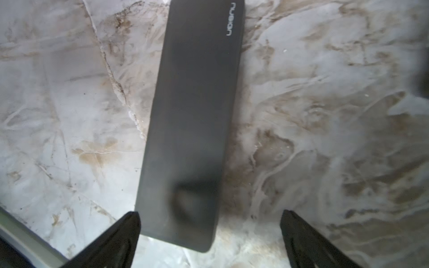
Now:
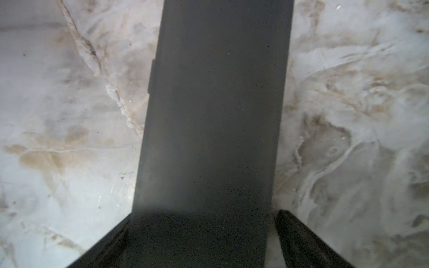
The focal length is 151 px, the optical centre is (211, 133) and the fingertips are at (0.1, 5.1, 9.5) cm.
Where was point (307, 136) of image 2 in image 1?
[260, 145]
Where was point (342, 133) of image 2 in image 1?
[287, 143]
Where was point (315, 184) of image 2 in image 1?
[266, 181]
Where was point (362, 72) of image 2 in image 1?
[303, 97]
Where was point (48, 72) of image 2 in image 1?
[96, 104]
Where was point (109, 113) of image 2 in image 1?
[130, 129]
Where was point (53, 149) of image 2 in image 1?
[97, 152]
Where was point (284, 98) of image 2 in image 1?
[243, 118]
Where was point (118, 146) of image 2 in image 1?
[135, 150]
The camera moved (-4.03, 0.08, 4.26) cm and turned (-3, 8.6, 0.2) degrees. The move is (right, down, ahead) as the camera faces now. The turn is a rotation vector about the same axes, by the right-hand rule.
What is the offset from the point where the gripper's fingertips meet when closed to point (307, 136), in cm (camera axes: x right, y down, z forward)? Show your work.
Same point in image 1: (260, 145)
Lens distortion: small
Corrected for the turn = (260, 145) rotated by (3, -8.6, -0.2) degrees = (236, 137)
Shift in x = 236 − 307 = -71 px
Pixels from centre = 236 − 211 = 25 px
Depth = (focal length × move right − pixels from centre × move ahead) ÷ shift = (151 × (-4.03) − 25 × 4.26) ÷ (-71) = (-608.53 − 106.5) ÷ (-71) = -715.03 ÷ (-71) = 10.1 cm
Right of the camera = (x − centre x) × depth ÷ focal length = (307 − 211) × 10.1 ÷ 151 = 6.4 cm
Down from the camera = (y − centre y) × depth ÷ focal length = (136 − 133) × 10.1 ÷ 151 = 0.2 cm
Offset = (right, down, depth) − fingertips = (6.4, 0.2, 10.1) − (0.1, 5.1, 9.5) = (6.3, -4.9, 0.6) cm
Between the fingers? no
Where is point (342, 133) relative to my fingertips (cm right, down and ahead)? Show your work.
Same point in image 1: (287, 143)
Lens distortion: small
Corrected for the turn = (287, 143) rotated by (3, -8.6, -0.2) degrees = (260, 134)
Shift in x = 260 − 342 = -82 px
Pixels from centre = 260 − 211 = 49 px
Depth = (focal length × move right − pixels from centre × move ahead) ÷ shift = (151 × (-4.03) − 49 × 4.26) ÷ (-82) = (-608.53 − 208.74) ÷ (-82) = -817.27 ÷ (-82) = 10.0 cm
Right of the camera = (x − centre x) × depth ÷ focal length = (342 − 211) × 10.0 ÷ 151 = 8.7 cm
Down from the camera = (y − centre y) × depth ÷ focal length = (133 − 133) × 10.0 ÷ 151 = 0.0 cm
Offset = (right, down, depth) − fingertips = (8.7, 0.0, 10.0) − (0.1, 5.1, 9.5) = (8.6, -5.1, 0.5) cm
Between the fingers? no
